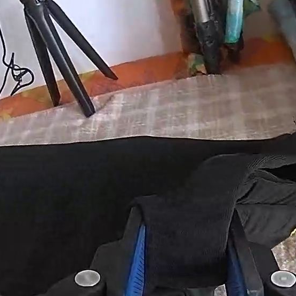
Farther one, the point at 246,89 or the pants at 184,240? point at 246,89
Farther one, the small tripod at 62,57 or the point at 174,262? small tripod at 62,57
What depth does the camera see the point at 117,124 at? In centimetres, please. 38.0
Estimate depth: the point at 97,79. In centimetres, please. 48.9
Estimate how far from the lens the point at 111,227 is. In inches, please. 10.7
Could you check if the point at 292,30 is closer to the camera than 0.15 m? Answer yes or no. no
